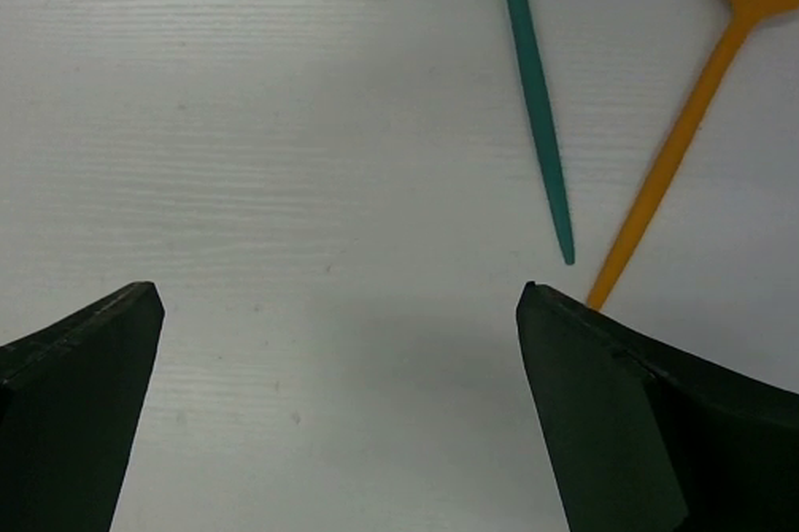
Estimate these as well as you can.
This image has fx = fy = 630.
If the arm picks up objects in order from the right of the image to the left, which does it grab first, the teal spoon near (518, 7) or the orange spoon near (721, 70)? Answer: the orange spoon
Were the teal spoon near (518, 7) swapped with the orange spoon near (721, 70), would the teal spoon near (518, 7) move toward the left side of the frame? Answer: no
